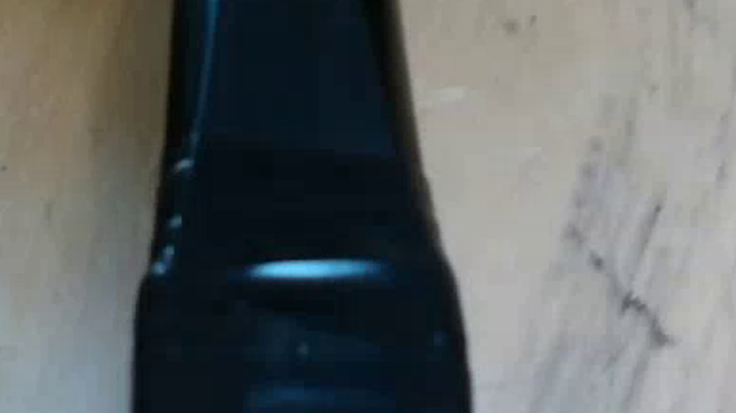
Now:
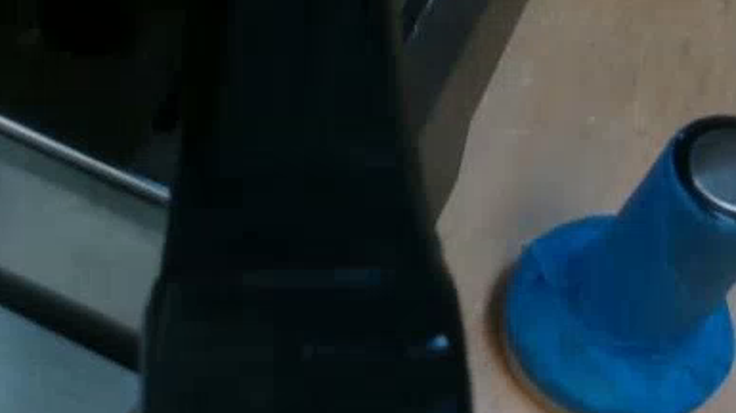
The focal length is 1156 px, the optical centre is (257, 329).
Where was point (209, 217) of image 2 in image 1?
moved
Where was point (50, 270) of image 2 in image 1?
out of view
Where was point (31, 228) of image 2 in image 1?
out of view
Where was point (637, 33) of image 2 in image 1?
out of view
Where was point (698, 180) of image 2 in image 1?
out of view
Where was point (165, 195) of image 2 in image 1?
out of view
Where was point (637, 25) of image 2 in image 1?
out of view
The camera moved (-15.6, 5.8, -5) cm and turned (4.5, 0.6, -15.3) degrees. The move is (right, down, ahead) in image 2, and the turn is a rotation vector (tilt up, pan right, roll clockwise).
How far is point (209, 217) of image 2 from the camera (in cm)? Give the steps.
In image 1: it moved, so can't triangulate
Depth by eye ≈ 10.1 cm
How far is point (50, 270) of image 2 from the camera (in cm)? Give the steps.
In image 1: out of view, so can't triangulate
Depth by eye ≈ 20.4 cm
